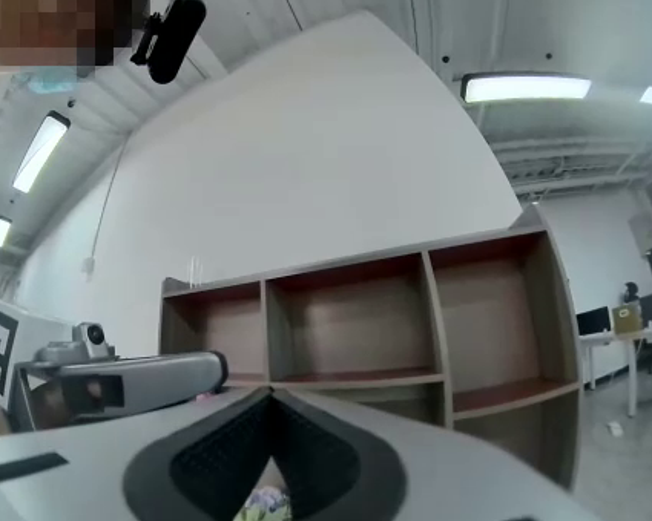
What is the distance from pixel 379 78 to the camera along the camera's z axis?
0.800 meters

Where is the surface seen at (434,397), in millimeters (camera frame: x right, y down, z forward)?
(214, 251, 385)

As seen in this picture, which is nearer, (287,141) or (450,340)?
(450,340)

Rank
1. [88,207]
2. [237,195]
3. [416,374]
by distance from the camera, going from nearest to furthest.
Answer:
[416,374] → [237,195] → [88,207]

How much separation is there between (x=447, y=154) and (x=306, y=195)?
433 millimetres

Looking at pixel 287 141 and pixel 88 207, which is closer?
pixel 287 141

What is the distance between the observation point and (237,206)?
755 mm

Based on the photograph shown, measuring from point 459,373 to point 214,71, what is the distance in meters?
1.838

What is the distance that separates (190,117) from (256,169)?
0.806 meters

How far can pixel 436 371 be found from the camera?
1.206ft

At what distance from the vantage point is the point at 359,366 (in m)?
0.490

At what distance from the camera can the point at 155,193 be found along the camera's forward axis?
3.081ft

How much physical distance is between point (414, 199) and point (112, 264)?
1.355m

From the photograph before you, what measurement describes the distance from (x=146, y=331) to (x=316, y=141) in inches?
37.00

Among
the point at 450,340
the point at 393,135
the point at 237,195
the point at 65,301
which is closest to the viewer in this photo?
the point at 450,340

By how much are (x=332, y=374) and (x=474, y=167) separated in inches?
25.79

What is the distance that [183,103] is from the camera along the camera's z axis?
1.222 meters

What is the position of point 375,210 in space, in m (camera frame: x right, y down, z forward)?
(0.133, -0.133, 0.624)

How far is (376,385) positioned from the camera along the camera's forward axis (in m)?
0.343

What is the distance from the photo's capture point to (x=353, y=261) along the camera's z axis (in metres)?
0.424

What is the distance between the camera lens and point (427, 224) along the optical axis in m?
0.579

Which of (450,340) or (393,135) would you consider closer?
(450,340)

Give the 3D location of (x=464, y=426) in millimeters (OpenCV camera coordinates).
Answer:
(299, 330, 388)
